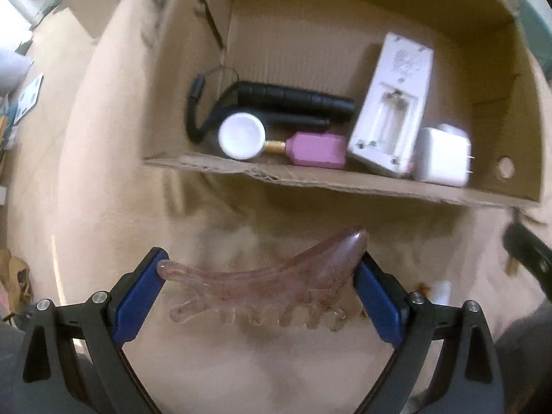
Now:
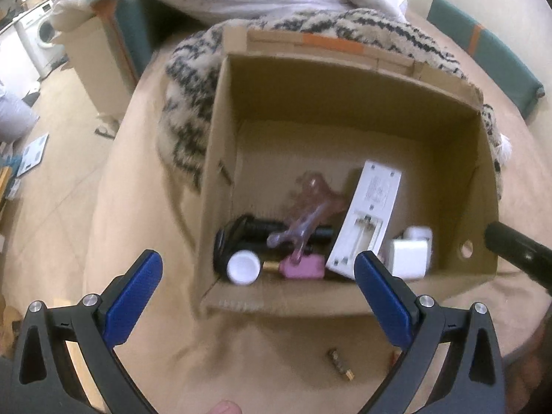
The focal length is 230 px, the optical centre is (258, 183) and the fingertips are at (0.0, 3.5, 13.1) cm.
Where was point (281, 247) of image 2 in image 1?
[287, 118]
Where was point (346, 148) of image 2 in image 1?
[363, 21]
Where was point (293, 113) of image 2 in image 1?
out of view
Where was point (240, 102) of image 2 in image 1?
out of view
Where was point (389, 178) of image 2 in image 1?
[418, 53]
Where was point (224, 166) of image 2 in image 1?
[210, 9]
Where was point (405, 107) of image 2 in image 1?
out of view
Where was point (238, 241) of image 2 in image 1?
[230, 109]
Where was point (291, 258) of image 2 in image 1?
[301, 135]
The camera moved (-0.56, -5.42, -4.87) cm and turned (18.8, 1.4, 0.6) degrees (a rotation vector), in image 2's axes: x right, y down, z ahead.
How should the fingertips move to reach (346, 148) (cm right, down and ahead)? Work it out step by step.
Same point in image 1: (363, 21)
Lens distortion: too large to triangulate
Depth ≈ 25.4 cm
Right of the camera ≈ 10.3 cm
Down from the camera ≈ -4.1 cm
From the fingertips = (right, down, depth) - fingertips = (10.3, -4.1, 25.4) - (0.0, 3.5, 13.1) = (10.3, -7.6, 12.3) cm
Between the fingers? no
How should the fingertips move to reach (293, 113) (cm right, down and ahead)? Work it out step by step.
Same point in image 1: out of view, so can't triangulate
Depth ≈ 24.5 cm
Right of the camera ≈ 3.9 cm
Down from the camera ≈ -7.8 cm
From the fingertips = (right, down, depth) - fingertips = (3.9, -7.8, 24.5) - (0.0, 3.5, 13.1) = (3.9, -11.3, 11.4) cm
Between the fingers? no
